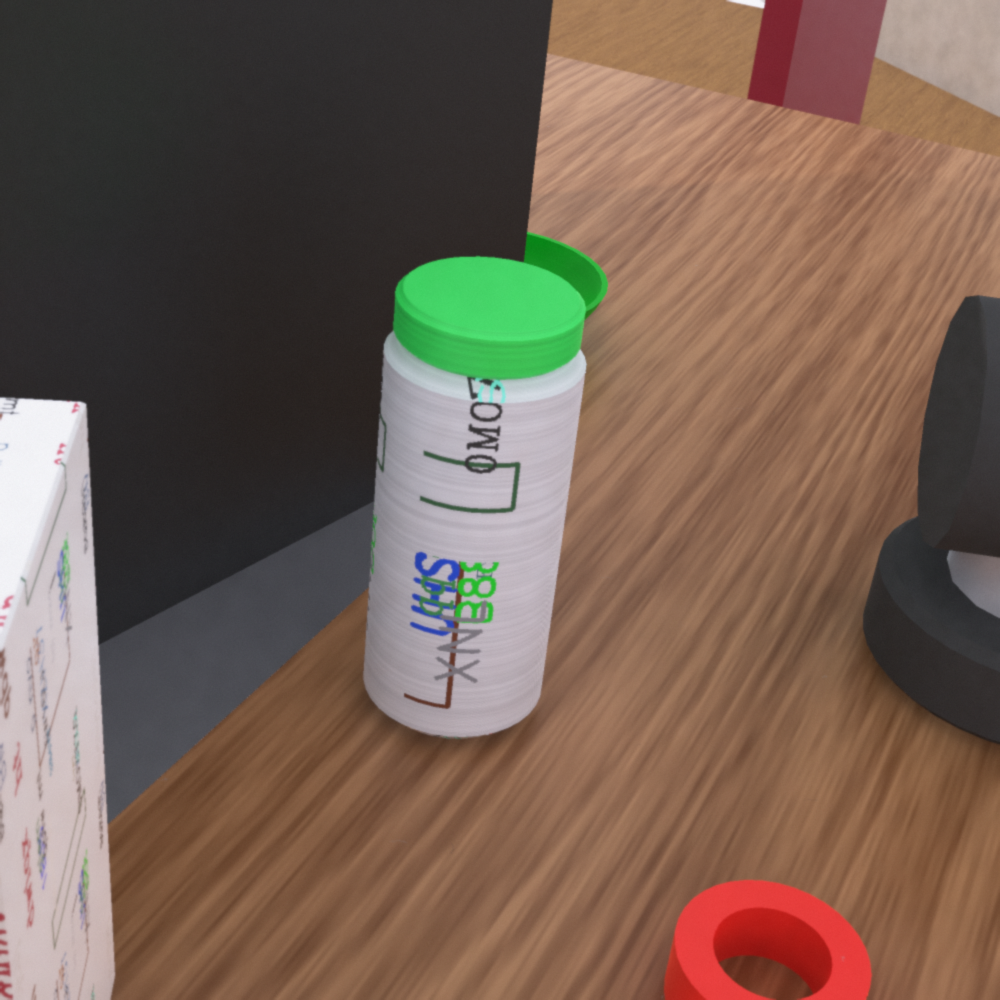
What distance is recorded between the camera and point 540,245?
0.80 m

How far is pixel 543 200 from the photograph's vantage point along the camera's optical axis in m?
0.93

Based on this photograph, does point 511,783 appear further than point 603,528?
No

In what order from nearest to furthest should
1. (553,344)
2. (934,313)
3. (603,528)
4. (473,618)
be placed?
(553,344) < (473,618) < (603,528) < (934,313)

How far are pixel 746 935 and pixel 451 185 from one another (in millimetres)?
293

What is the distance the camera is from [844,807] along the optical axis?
494mm

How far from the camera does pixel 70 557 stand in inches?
12.19

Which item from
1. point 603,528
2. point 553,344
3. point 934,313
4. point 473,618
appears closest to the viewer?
point 553,344

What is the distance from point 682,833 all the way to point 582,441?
242mm

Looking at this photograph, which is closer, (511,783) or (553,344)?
(553,344)

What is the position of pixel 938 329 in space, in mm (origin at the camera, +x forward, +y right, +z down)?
(821, 232, -90)

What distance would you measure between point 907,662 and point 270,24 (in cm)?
29.9

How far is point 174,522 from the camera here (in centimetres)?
53.3

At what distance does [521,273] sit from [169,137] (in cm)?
11.2

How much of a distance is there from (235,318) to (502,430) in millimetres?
125

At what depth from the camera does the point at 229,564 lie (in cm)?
56.6

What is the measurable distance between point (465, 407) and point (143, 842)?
0.16 m

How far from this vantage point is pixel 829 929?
1.387 feet

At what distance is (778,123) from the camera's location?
1.10 meters

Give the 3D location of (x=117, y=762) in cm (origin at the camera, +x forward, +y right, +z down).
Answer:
(47.9, -11.8, 8.1)

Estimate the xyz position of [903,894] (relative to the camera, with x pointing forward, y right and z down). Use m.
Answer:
(0.463, 0.121, 0.118)

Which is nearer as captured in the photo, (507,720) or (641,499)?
(507,720)

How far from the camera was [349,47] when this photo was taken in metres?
0.51
